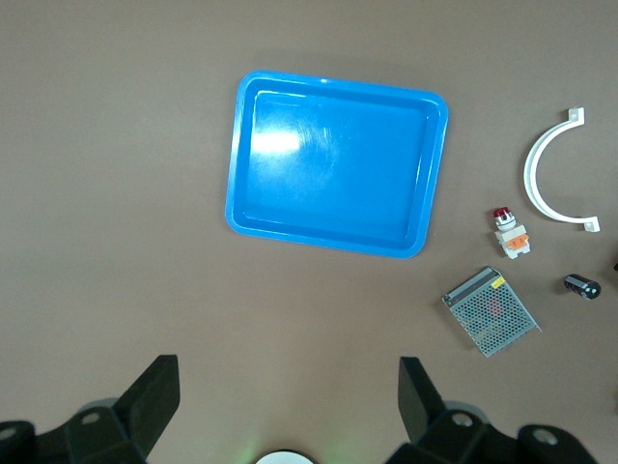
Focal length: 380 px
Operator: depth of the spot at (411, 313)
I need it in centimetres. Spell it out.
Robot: sixty-six centimetres
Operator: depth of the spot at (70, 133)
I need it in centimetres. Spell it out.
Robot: sixty-five centimetres
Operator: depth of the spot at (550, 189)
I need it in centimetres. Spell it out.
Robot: sixty-one centimetres
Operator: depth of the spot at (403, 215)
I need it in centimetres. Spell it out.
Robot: sixty-three centimetres
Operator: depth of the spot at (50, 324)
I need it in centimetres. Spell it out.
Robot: seventy-one centimetres
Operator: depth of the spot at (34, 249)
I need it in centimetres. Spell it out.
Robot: sixty-nine centimetres
